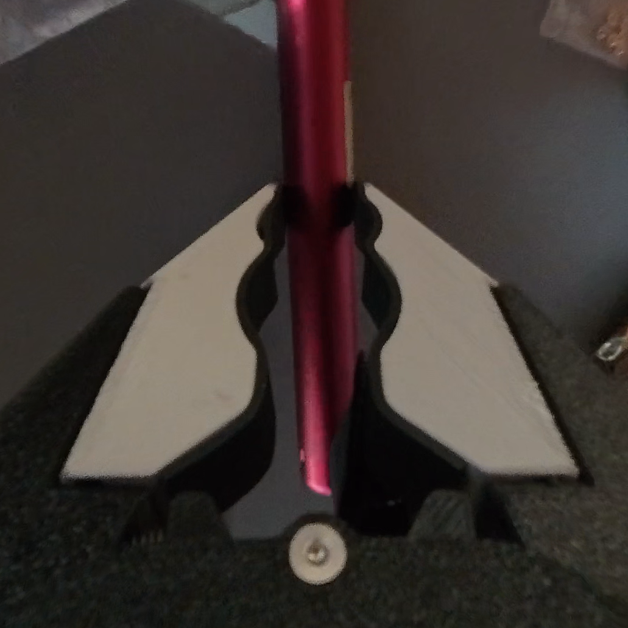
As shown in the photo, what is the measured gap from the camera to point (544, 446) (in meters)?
0.069

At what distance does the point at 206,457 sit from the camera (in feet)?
0.230

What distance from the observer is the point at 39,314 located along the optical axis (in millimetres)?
146

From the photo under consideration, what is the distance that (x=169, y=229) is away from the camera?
146 mm

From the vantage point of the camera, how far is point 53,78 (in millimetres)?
123

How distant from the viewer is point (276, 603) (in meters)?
0.053

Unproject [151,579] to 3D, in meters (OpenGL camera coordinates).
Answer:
(-0.016, -0.026, -0.055)

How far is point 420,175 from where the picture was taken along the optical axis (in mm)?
161

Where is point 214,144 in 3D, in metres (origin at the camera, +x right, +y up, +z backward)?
(-0.030, 0.052, -0.140)

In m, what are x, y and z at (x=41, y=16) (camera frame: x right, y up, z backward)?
(-0.070, 0.078, -0.116)

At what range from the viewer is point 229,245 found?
10.5cm

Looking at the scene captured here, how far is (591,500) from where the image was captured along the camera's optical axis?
0.064 m
